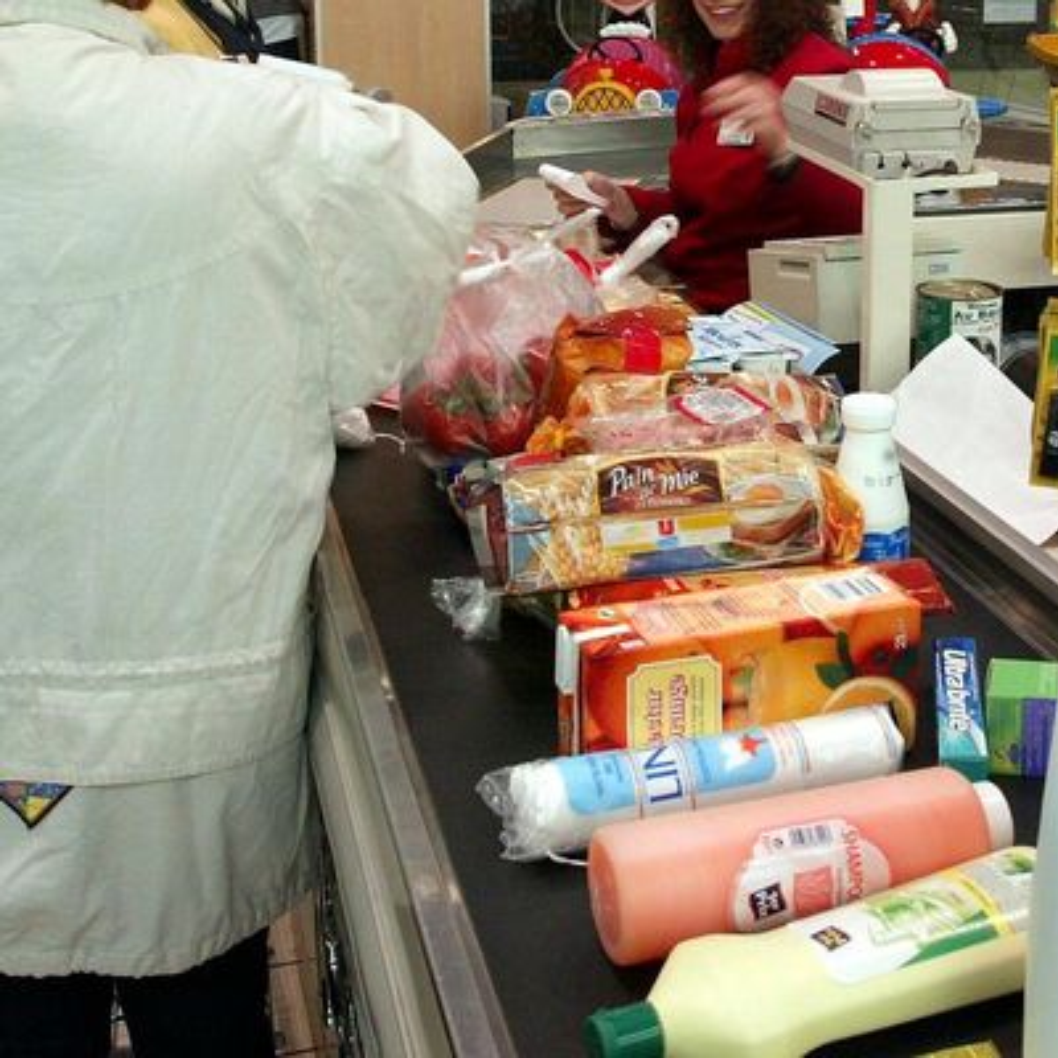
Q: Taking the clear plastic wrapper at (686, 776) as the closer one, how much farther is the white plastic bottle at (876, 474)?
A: 1 ft
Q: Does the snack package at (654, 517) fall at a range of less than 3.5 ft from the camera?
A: no
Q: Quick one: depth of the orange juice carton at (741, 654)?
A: 5 ft
